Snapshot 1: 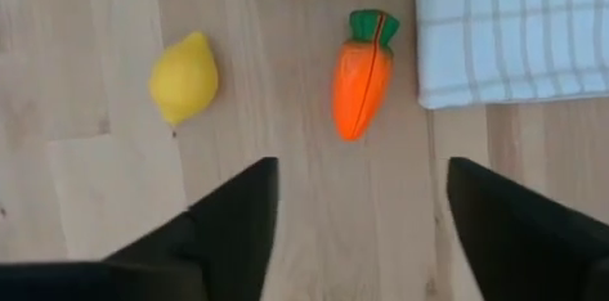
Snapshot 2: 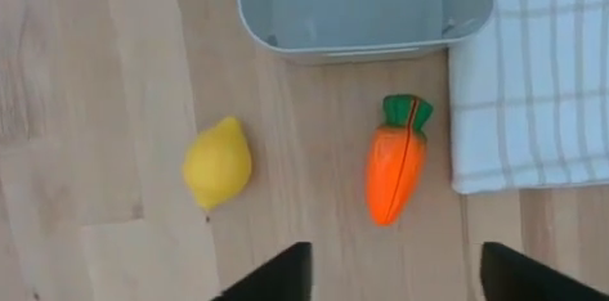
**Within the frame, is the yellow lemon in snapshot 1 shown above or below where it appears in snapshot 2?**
above

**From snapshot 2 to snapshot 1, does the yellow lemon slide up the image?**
yes

